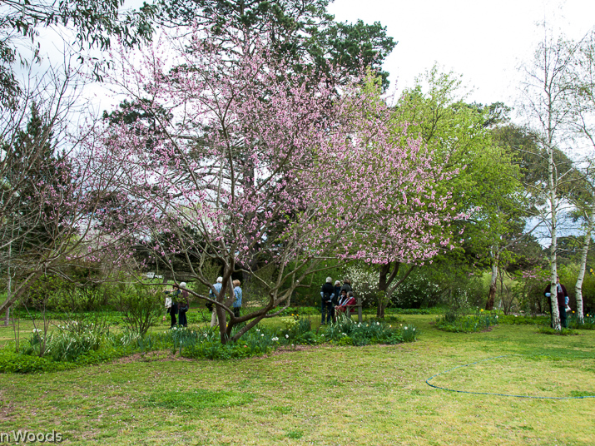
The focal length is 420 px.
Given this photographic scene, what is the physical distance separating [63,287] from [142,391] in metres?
4.86

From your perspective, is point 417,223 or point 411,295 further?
point 411,295

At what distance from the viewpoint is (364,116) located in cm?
1071

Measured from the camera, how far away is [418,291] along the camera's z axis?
18.6 m

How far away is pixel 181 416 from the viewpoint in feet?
12.9

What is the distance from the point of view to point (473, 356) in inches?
283

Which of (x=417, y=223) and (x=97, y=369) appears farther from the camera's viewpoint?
(x=417, y=223)

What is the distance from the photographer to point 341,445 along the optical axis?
3245mm

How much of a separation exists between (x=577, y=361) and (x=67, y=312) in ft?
30.7

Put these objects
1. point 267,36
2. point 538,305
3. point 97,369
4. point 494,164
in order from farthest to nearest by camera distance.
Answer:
point 538,305 → point 494,164 → point 267,36 → point 97,369

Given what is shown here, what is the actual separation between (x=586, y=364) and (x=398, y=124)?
7049mm

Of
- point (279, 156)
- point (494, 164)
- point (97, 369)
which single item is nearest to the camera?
point (97, 369)

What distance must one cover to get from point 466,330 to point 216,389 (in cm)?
820

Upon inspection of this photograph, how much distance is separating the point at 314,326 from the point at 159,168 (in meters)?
6.40

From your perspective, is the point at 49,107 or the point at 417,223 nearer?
the point at 49,107

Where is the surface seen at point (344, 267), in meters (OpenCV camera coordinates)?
(1.94, 1.82, 17.07)

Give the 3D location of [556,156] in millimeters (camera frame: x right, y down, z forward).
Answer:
(9107, -2359, 14618)

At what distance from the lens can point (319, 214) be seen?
784 centimetres

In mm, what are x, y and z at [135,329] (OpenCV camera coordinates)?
(-3165, 2086, 8200)

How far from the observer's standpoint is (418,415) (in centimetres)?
395

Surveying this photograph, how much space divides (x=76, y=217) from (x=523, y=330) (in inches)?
450

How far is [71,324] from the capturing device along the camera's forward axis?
285 inches

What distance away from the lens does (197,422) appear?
12.4 feet
